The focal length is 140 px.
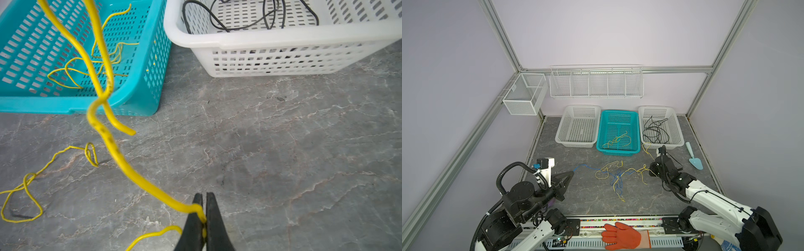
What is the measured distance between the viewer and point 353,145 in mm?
176

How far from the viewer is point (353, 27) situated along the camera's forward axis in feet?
0.37

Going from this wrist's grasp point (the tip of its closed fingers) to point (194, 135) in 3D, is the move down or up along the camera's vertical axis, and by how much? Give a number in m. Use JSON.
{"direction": "up", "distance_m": 0.030}

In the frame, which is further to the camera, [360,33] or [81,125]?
[81,125]

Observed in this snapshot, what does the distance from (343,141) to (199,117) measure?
0.622ft

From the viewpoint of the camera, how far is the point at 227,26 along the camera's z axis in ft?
0.88

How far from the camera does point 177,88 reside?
0.24 m

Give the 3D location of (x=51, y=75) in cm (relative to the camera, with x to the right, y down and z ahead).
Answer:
(-27.2, -7.6, 25.2)

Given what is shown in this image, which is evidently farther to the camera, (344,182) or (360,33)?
(344,182)

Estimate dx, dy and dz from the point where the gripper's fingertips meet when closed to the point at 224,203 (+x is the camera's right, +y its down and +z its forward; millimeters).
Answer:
(27, 47, 82)

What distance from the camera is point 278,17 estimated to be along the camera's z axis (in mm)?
260

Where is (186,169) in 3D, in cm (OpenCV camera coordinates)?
(-2.3, 6.4, 19.7)

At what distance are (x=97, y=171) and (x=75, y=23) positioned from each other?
29.0 cm

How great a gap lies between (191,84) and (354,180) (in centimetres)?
24.5

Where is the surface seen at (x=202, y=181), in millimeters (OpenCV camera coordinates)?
(-2, 77, 189)

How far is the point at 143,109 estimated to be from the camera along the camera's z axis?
194mm

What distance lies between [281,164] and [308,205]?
0.05 metres

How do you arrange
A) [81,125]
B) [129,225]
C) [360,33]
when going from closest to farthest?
[360,33], [129,225], [81,125]

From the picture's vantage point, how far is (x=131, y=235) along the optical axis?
180mm

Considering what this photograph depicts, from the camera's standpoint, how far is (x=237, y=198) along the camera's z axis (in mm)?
176

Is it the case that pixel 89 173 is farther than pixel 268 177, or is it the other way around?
pixel 89 173

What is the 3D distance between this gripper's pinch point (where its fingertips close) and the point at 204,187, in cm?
9.7

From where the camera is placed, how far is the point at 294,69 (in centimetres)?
19.5

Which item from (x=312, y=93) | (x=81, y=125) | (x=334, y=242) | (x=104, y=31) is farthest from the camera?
(x=104, y=31)

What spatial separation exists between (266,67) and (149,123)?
0.631ft

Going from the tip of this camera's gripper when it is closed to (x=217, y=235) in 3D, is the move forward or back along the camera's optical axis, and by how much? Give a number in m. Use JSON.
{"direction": "back", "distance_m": 0.033}

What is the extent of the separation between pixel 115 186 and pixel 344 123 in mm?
327
